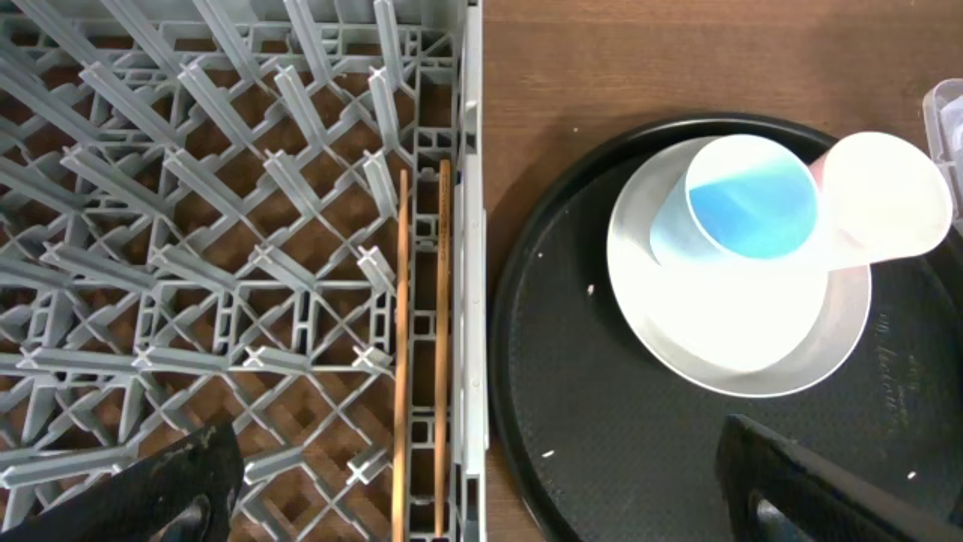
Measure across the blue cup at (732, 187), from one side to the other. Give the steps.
Physical size ≈ 7.5 cm
Edges: (730, 136), (737, 263)
Apparent size = √((737 - 730)² + (263 - 136)²) = 127 px
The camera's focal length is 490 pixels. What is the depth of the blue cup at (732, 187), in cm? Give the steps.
Depth = focal length · physical size / apparent size = 490 · 7.5 / 127 = 28.9 cm
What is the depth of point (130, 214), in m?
0.329
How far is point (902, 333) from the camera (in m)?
0.349
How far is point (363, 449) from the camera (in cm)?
31.2
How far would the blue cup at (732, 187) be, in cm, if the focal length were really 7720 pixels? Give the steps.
Depth = focal length · physical size / apparent size = 7720 · 7.5 / 127 = 455.9 cm
